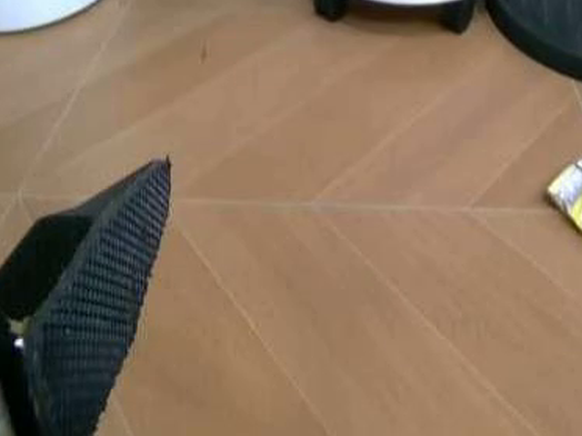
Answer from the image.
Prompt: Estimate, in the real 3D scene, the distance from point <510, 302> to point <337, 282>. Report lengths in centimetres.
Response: 19.5 centimetres

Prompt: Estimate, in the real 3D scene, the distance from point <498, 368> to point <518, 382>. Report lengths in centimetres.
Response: 2.1 centimetres

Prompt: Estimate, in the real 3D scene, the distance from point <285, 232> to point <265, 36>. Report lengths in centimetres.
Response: 36.8 centimetres

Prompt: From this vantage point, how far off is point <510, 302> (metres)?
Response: 0.545 metres

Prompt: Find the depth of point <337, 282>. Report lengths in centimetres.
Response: 58.2 centimetres

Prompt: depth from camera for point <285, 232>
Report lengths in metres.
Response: 0.631 metres

